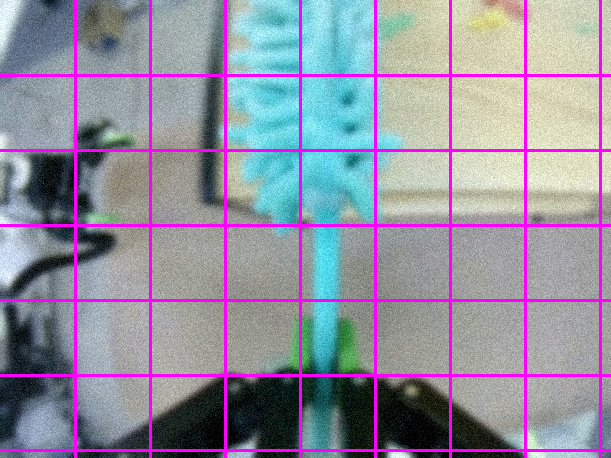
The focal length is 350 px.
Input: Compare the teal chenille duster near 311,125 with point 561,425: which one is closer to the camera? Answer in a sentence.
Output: That would be the teal chenille duster near 311,125.
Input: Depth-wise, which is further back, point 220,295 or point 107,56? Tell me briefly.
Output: Looks like point 107,56.
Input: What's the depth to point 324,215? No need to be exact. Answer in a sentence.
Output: That's 140 mm.
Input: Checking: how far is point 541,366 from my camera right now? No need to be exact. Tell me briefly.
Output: About 443 mm.
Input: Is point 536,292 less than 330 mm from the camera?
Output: no
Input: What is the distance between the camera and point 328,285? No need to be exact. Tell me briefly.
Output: Looks like 141 mm.
